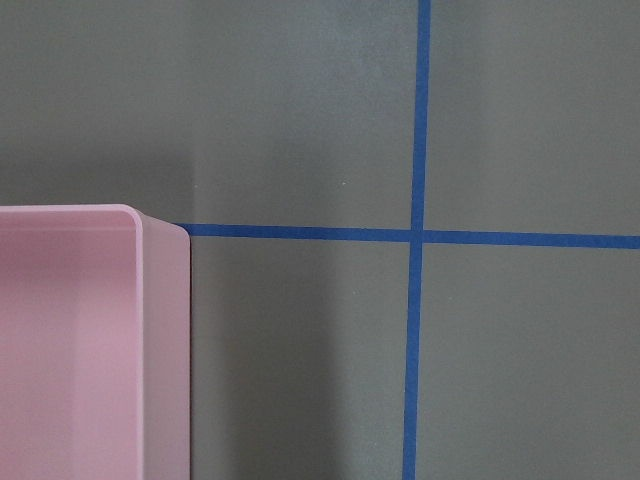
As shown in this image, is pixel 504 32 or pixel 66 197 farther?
pixel 66 197

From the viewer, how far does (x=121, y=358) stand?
393 millimetres

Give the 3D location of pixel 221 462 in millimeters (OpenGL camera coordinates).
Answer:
(-84, -188, -387)

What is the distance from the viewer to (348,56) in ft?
1.253

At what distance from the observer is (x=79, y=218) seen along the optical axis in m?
0.337

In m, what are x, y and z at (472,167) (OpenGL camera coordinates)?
(0.121, 0.057, -0.371)

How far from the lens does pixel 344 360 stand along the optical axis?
0.379 metres

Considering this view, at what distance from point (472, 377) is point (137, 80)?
37.5cm

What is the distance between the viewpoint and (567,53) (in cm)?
36.5

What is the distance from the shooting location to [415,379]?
0.373m

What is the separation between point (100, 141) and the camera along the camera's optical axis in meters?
0.402

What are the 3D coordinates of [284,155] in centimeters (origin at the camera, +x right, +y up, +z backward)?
(-3.1, 6.9, -38.6)

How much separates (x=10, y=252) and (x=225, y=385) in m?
0.223

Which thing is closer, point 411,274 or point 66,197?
point 411,274

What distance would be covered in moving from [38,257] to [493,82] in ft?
1.348

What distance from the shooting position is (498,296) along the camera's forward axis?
1.207 feet

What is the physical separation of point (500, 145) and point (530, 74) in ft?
0.200

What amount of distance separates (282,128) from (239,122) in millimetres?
37

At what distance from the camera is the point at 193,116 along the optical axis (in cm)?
39.4

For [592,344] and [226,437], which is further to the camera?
[226,437]

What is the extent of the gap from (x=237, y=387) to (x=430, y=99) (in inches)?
11.25
